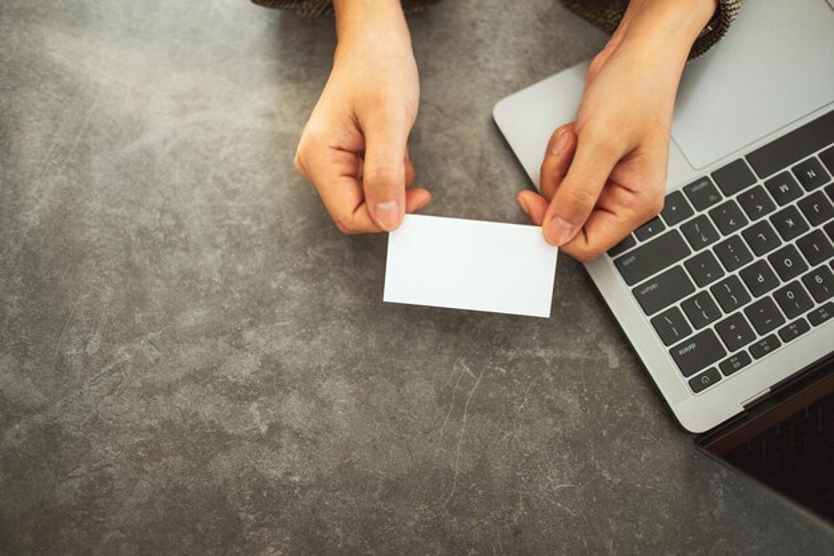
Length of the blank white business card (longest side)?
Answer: It's about 8.9 cm long.
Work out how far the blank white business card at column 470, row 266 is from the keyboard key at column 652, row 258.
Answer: Roughly 10.0 cm in a straight line.
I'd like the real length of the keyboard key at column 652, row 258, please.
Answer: Estimated 3.8 cm.
